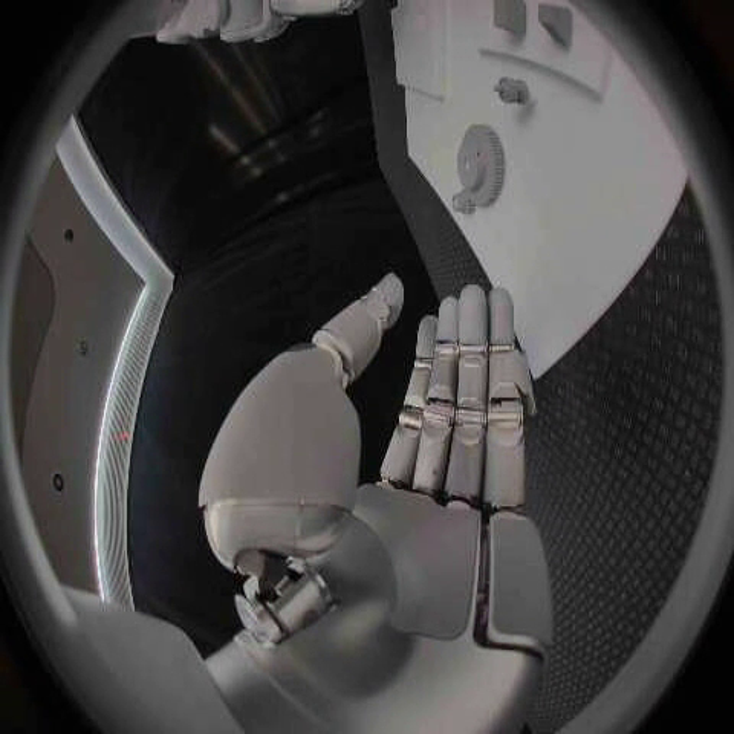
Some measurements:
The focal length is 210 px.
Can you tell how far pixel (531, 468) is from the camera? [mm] 178 millimetres.
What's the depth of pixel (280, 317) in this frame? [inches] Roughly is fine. 44 inches.
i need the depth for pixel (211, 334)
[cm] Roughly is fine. 112 centimetres.
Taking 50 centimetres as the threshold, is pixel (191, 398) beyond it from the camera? Yes.
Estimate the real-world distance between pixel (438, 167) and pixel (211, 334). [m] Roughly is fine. 1.45 metres.
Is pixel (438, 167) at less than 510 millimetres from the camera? Yes.
